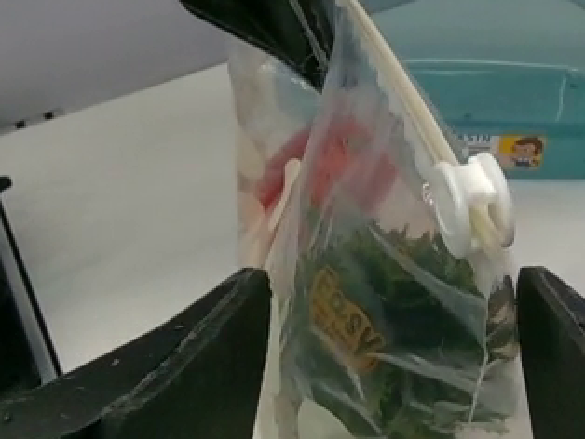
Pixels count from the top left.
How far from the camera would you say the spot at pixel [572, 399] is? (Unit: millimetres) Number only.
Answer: 99
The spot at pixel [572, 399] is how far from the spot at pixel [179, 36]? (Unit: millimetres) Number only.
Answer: 852
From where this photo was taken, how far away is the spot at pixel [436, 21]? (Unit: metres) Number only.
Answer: 0.786
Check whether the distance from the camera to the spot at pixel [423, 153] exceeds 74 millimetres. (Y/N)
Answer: Y
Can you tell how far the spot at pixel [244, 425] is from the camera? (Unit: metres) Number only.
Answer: 0.129
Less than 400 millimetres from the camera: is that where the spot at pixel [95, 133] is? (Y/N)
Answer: N
